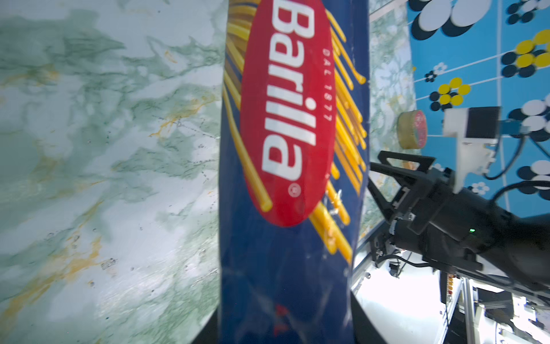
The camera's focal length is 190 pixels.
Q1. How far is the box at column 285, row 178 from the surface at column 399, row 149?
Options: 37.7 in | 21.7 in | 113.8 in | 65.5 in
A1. 21.7 in

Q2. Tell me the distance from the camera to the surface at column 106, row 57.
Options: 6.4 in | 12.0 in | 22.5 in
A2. 6.4 in

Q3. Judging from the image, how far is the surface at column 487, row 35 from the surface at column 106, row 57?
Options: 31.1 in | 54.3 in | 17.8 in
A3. 31.1 in

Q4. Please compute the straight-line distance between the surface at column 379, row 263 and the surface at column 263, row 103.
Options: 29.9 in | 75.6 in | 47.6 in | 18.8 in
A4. 18.8 in

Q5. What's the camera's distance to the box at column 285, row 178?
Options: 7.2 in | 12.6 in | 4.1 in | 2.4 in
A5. 2.4 in

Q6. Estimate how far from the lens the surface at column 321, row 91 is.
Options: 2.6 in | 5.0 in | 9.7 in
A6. 2.6 in

